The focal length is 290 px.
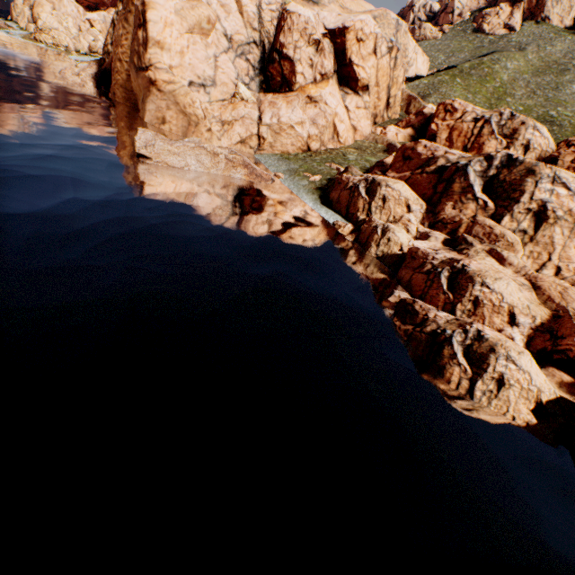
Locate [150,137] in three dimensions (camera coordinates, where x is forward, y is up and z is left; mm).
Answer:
(23953, 12538, 11415)

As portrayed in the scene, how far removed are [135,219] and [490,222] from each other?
23774 millimetres

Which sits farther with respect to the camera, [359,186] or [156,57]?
[156,57]

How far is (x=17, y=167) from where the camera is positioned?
656 inches

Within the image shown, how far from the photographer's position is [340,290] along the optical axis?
16.3m

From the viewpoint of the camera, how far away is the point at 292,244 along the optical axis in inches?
762

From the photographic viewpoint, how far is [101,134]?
26359 mm

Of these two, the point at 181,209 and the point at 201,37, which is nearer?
the point at 181,209

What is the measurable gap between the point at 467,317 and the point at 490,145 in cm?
3796

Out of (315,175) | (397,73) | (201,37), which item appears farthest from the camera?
(397,73)

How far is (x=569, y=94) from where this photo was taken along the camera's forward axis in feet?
212

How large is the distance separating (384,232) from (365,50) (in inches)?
1563

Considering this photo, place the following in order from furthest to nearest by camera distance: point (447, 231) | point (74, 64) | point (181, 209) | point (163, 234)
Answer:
1. point (74, 64)
2. point (447, 231)
3. point (181, 209)
4. point (163, 234)

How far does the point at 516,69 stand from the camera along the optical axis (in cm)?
6881

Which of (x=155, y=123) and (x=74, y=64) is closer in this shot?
(x=155, y=123)

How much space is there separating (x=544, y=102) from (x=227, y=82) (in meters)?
69.4

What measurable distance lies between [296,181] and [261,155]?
9812 millimetres

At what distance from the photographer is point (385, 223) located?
2233cm

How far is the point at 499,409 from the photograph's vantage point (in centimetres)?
1203

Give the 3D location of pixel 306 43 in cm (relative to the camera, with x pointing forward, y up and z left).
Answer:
(4134, 3508, -278)

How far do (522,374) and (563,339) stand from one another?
4.58 metres

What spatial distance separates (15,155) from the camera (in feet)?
58.3

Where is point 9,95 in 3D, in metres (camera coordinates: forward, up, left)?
(27.52, 18.36, 26.61)
